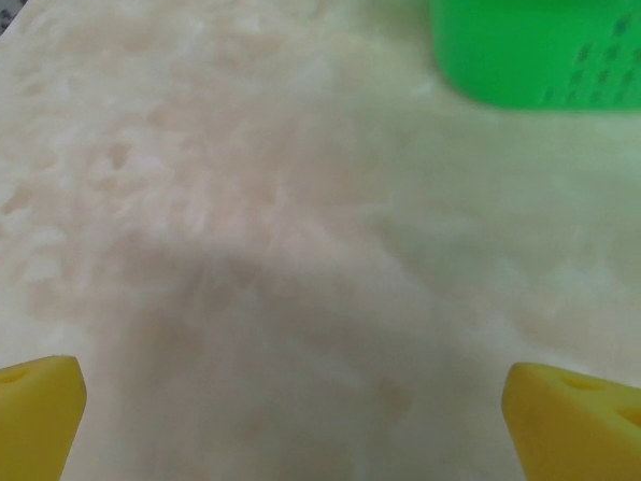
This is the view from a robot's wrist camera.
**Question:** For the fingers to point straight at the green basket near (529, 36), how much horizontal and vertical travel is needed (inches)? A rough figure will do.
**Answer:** I'd say 3 inches right and 3 inches up.

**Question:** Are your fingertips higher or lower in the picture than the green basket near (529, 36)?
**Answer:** The fingertips are lower in the picture.

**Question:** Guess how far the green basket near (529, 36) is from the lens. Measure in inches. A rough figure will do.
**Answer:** I'd estimate 5 inches.

